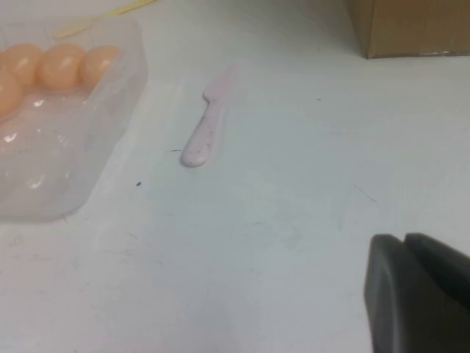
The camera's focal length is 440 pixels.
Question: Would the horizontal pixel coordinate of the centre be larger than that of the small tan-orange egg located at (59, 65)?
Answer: Yes

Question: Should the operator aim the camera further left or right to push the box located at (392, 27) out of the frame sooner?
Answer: Left

